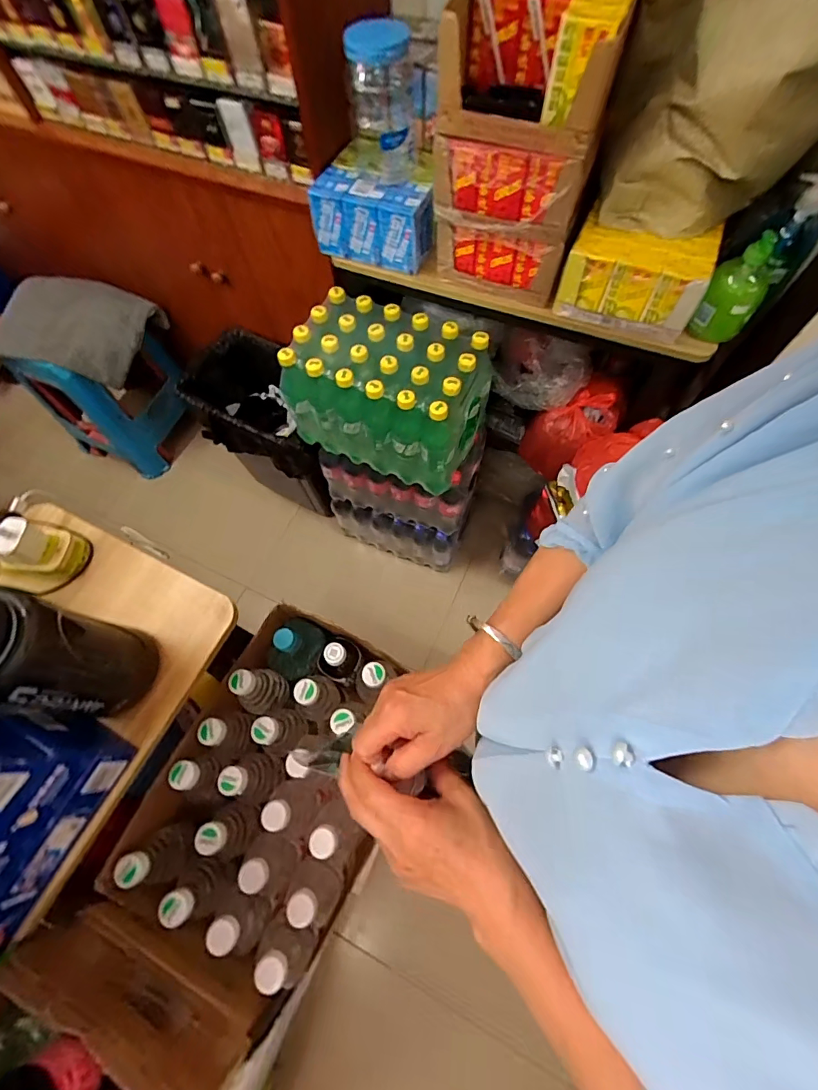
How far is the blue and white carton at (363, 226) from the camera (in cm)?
78.7
